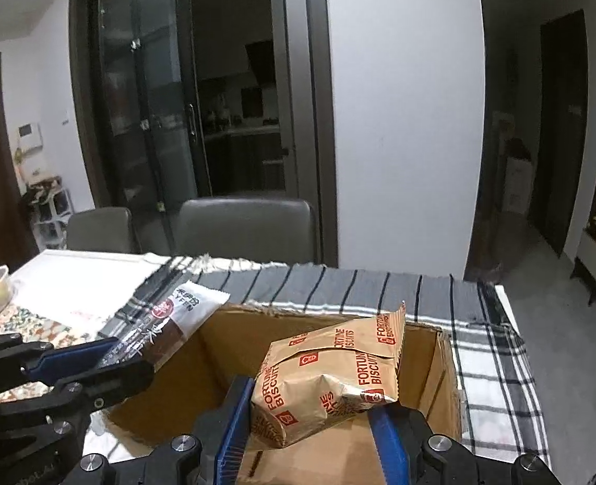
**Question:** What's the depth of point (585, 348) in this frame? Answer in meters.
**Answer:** Point (585, 348) sits about 1.144 meters away.

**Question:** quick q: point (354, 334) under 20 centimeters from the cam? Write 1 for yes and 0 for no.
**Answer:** 1

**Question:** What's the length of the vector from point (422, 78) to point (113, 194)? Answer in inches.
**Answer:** Estimated: 75.4 inches.

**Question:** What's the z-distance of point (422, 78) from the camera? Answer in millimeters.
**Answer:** Around 1052 millimeters.

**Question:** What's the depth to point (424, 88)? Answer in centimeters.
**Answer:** I'd estimate 106.9 centimeters.

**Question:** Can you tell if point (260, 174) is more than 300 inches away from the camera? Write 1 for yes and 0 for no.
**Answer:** 0

